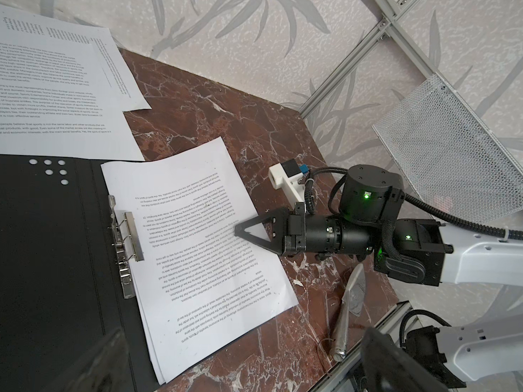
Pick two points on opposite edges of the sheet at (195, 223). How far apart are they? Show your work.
Physical size ~ 31.9 cm
Edges: (178, 154), (227, 343)
Size in the image = sqrt((227 - 178)**2 + (343 - 154)**2) = 195 px
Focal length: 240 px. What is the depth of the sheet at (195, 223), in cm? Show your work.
Depth = focal length * physical size / size in the image = 240 * 31.9 / 195 = 39.3 cm
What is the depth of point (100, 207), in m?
0.333
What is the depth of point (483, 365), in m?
0.356
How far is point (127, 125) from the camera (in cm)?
42.5
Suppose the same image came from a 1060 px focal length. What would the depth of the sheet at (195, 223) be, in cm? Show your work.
Depth = focal length * physical size / size in the image = 1060 * 31.9 / 195 = 173.4 cm
